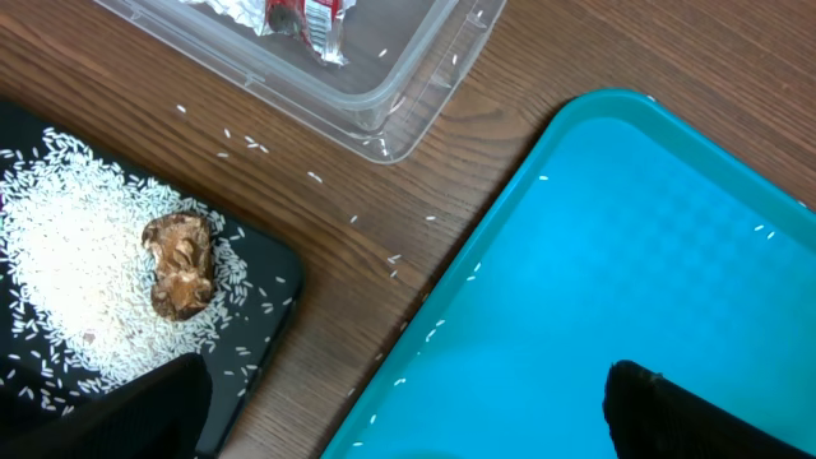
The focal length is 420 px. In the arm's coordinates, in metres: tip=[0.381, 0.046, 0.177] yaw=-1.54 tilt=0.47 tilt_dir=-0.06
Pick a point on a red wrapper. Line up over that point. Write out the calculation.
Red wrapper: pixel (307, 19)
Going straight down, the gripper lands at: (394, 285)
Error right in the picture: about -0.051 m
Error up in the picture: about 0.153 m
Picture right, in the arm's axes = (cos(yaw), sin(yaw)) = (cos(-1.54), sin(-1.54)) = (0.031, -1.000)
Picture up, in the arm's axes = (-sin(yaw), cos(yaw)) = (1.000, 0.031)
Move = error right * picture right + error up * picture up = -0.051 * (0.031, -1.000) + 0.153 * (1.000, 0.031) = (0.151, 0.056) m
Goal = tip + move = (0.381, 0.046) + (0.151, 0.056) = (0.532, 0.102) m
Length of the move = sqrt(0.151^2 + 0.056^2) = 0.161 m
Already lined up (within 0.02 m)? 0.161 >= 0.02, so no
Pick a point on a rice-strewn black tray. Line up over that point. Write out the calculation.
Rice-strewn black tray: pixel (253, 332)
Going straight down, the gripper lands at: (394, 285)
Error right in the picture: about -0.093 m
Error up in the picture: about -0.031 m
Picture right, in the arm's axes = (cos(yaw), sin(yaw)) = (cos(-1.54), sin(-1.54)) = (0.031, -1.000)
Picture up, in the arm's axes = (-sin(yaw), cos(yaw)) = (1.000, 0.031)
Move = error right * picture right + error up * picture up = -0.093 * (0.031, -1.000) + (-0.031) * (1.000, 0.031) = (-0.034, 0.092) m
Goal = tip + move = (0.381, 0.046) + (-0.034, 0.092) = (0.347, 0.138) m
Length of the move = sqrt((-0.034)^2 + 0.092^2) = 0.098 m
Already lined up (within 0.02 m)? 0.098 >= 0.02, so no
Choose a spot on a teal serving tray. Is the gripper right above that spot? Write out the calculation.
Teal serving tray: pixel (635, 259)
Going straight down, the gripper lands at: (394, 285)
Error right in the picture: about 0.163 m
Error up in the picture: about 0.020 m
Picture right, in the arm's axes = (cos(yaw), sin(yaw)) = (cos(-1.54), sin(-1.54)) = (0.031, -1.000)
Picture up, in the arm's axes = (-sin(yaw), cos(yaw)) = (1.000, 0.031)
Move = error right * picture right + error up * picture up = 0.163 * (0.031, -1.000) + 0.020 * (1.000, 0.031) = (0.025, -0.162) m
Goal = tip + move = (0.381, 0.046) + (0.025, -0.162) = (0.406, -0.116) m
Length of the move = sqrt(0.025^2 + (-0.162)^2) = 0.164 m
Lined up (within 0.02 m)? 0.164 >= 0.02, so no
